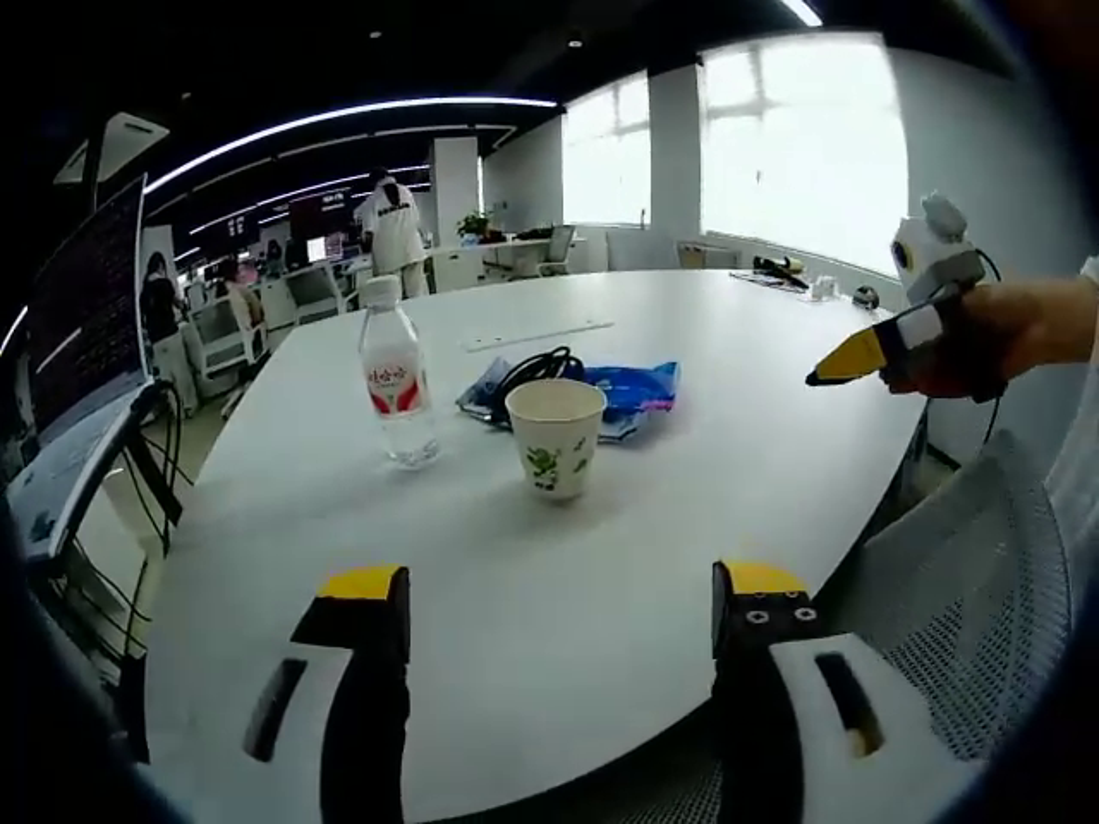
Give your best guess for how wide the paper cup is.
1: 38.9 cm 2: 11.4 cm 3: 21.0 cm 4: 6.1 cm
4
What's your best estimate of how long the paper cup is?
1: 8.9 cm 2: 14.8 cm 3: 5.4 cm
1
